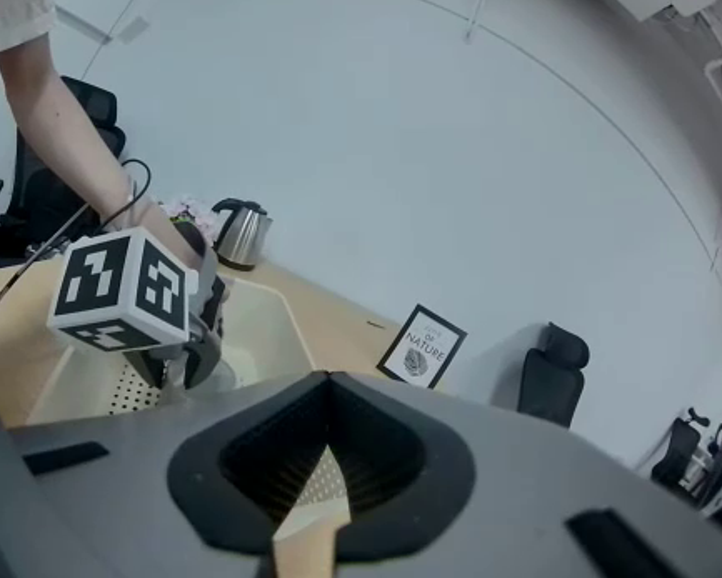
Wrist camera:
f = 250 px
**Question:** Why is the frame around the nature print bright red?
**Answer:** It isn't red; the frame is black.

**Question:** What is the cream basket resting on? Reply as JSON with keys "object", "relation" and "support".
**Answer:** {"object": "cream basket", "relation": "on", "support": "wooden table"}

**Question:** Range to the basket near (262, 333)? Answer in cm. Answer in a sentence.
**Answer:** Its depth is about 44.5 cm.

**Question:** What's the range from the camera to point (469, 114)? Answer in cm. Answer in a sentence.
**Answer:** The depth is 88.9 cm.

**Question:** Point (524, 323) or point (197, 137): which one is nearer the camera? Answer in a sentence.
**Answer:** Point (197, 137) is the nearer one.

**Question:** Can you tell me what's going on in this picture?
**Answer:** A person's arm is working a hand-held gripper with a black-and-white marker cube over a cream basket on a wooden table, with a metal kettle, a framed print and black office chairs around the room.

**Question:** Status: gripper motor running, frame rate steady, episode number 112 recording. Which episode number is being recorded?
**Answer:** Episode 112

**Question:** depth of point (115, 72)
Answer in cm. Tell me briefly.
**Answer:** 71.3 cm.

